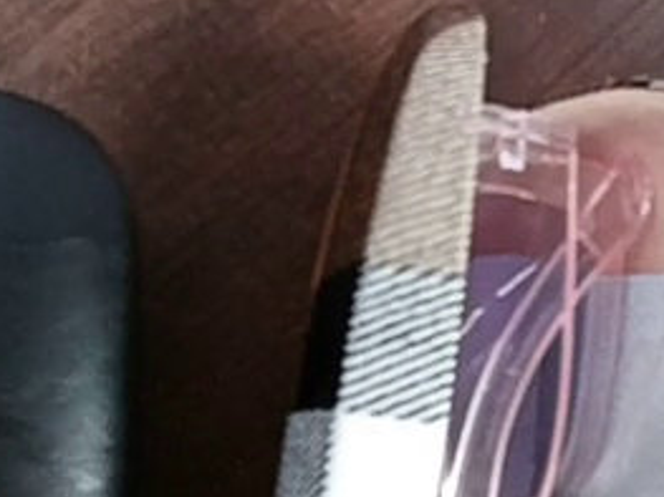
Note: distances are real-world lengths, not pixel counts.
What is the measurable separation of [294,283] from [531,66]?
0.069 metres

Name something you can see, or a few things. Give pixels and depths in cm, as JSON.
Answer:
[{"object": "grey liner", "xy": [640, 452], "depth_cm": 11.2}, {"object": "plaid case", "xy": [374, 301], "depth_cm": 9.0}]

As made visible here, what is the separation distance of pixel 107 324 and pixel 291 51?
71 mm

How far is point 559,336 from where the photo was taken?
0.398ft

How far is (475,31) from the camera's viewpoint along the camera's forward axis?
105mm

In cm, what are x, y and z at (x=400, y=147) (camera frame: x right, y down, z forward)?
(0.8, -1.2, 9.7)

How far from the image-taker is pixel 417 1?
16.5cm

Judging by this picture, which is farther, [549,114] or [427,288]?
[549,114]

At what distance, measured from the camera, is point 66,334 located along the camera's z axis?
10.4cm

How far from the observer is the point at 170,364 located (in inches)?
5.47

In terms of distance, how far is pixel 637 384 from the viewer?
0.117 meters

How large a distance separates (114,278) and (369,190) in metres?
0.036

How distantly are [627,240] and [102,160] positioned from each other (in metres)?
0.079

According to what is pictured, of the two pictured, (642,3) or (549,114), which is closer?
(549,114)

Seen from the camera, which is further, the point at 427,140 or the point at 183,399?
the point at 183,399

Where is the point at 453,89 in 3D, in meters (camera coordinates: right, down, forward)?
(0.015, -0.019, 0.100)

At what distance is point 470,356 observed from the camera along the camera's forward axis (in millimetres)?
118

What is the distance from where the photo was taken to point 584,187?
12.8 cm
